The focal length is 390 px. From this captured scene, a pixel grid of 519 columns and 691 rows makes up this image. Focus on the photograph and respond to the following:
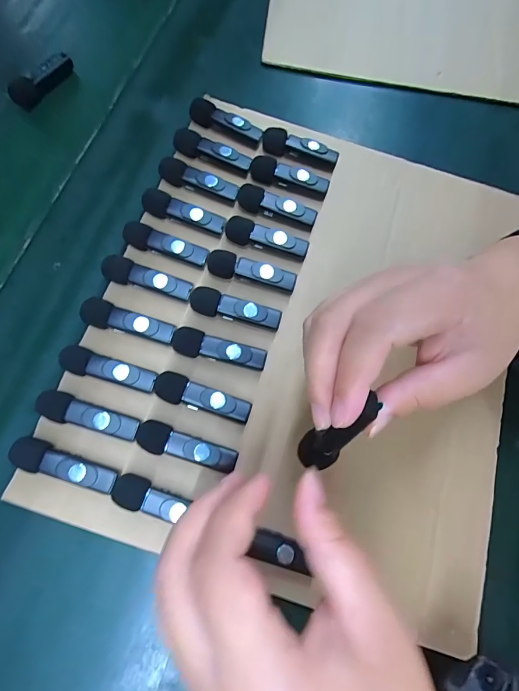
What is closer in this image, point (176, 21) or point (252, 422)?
point (252, 422)

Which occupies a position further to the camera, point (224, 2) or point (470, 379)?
point (224, 2)

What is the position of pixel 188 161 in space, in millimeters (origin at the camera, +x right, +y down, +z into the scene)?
(-59, -153, 321)

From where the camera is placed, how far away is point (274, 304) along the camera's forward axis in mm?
294

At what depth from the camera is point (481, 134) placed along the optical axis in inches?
14.05

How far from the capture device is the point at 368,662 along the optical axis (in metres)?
0.125

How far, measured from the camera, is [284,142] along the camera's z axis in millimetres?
318

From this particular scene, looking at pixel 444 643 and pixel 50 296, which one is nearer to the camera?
pixel 444 643

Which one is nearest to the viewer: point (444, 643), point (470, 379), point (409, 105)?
point (470, 379)

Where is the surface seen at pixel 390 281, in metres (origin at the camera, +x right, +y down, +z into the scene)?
(0.060, -0.029, 0.176)

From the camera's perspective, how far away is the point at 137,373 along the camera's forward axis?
9.92 inches

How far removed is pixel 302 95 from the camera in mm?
347

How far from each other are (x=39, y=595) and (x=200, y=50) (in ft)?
1.508

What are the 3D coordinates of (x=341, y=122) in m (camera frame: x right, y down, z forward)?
(0.073, -0.200, 0.346)

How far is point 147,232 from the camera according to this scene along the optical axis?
284 mm

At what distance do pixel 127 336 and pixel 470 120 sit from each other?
1.211 feet

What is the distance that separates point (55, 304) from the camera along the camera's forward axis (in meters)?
0.282

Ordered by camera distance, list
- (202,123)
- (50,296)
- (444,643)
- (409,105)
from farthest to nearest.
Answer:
(409,105) > (202,123) > (50,296) > (444,643)

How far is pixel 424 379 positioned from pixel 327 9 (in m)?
0.782

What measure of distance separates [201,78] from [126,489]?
34.5 centimetres

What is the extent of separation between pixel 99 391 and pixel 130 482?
6.2 centimetres

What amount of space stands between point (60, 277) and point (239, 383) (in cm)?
15.4

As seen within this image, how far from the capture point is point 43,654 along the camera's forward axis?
0.220 meters
